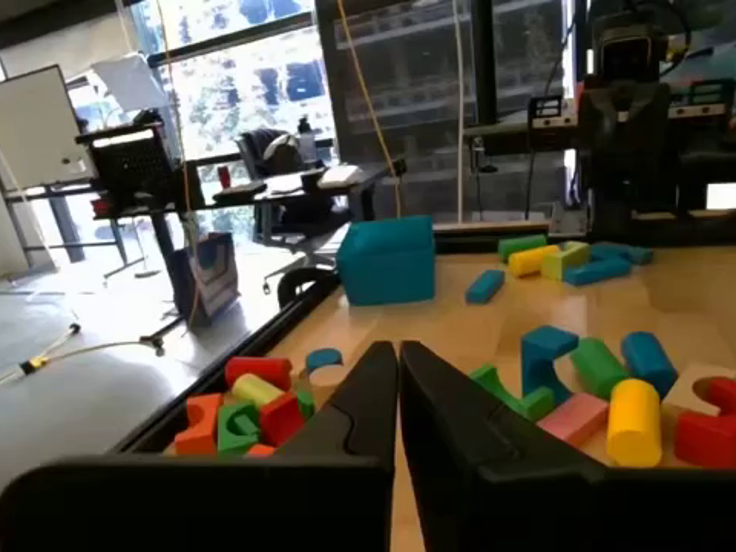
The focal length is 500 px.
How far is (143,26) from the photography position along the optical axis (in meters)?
3.743

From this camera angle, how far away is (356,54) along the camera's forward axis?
131.28 inches

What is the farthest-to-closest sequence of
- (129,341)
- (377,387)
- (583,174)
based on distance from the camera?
(129,341) > (583,174) > (377,387)

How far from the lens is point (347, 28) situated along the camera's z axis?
3270 millimetres

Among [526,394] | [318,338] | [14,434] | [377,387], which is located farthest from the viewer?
[14,434]

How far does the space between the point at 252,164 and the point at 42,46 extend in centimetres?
247.6

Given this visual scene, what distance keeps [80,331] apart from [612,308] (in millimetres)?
3380

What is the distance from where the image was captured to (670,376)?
1.211 feet

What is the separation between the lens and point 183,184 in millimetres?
2354

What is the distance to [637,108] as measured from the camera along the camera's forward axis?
1.619 feet

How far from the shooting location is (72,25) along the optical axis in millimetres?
3881

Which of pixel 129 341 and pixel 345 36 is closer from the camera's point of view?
pixel 129 341

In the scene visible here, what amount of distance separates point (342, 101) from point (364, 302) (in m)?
3.163

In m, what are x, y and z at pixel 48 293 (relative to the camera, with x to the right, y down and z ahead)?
(-2.727, 0.150, 4.053)

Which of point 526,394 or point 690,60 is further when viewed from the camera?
point 690,60

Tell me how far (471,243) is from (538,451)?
2.376 feet

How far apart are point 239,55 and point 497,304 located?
3644 millimetres

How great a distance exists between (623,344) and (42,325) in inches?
151.30

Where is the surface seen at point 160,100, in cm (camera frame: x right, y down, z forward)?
(-156.2, -131.9, 364.1)

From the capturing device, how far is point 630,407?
329mm

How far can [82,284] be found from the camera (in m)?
4.133

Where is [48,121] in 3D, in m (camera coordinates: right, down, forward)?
(-2.311, -1.115, 3.441)
